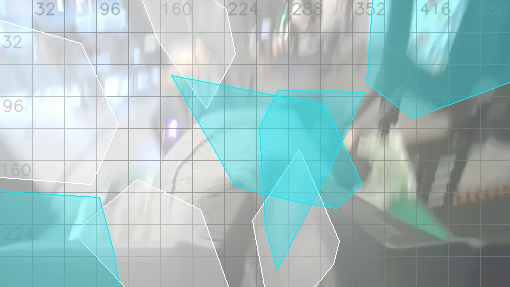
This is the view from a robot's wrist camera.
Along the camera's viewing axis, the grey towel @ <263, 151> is 11 centimetres out.
